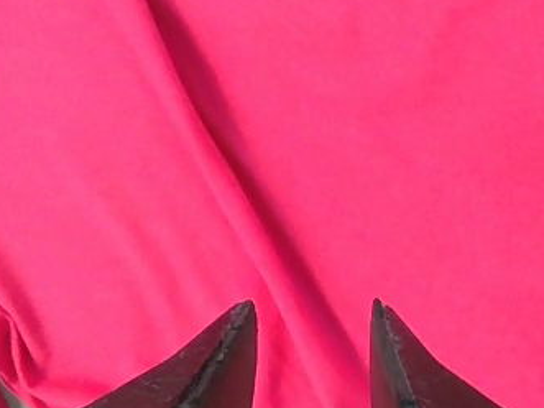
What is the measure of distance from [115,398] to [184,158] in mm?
215

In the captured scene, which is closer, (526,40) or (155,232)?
(526,40)

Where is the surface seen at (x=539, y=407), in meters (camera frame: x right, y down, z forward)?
(0.103, 0.078, 0.235)

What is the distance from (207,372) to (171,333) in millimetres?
216

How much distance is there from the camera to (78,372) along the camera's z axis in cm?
33.5

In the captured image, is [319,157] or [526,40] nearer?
[526,40]

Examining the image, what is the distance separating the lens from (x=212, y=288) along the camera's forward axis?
29.9 cm

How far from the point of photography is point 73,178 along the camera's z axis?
1.094 feet

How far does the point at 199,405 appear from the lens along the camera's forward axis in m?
0.094

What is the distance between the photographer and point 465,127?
9.60 inches

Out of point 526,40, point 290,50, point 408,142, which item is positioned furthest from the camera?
point 290,50

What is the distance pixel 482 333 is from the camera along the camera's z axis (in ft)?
0.802

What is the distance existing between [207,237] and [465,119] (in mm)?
126

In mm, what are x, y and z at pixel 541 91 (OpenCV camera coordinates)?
(99, -41, 230)

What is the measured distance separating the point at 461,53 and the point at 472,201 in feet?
0.185

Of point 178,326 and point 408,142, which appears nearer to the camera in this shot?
point 408,142

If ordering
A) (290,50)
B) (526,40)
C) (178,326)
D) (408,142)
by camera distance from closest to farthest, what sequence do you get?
(526,40), (408,142), (290,50), (178,326)

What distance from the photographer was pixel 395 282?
259mm

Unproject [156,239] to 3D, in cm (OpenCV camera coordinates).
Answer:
(-5.4, 1.7, 31.2)

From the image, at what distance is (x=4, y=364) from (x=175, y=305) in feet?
0.362

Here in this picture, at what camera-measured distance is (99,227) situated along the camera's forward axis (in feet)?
1.074

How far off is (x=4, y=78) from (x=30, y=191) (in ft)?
0.200

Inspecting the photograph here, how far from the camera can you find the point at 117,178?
32.1 cm
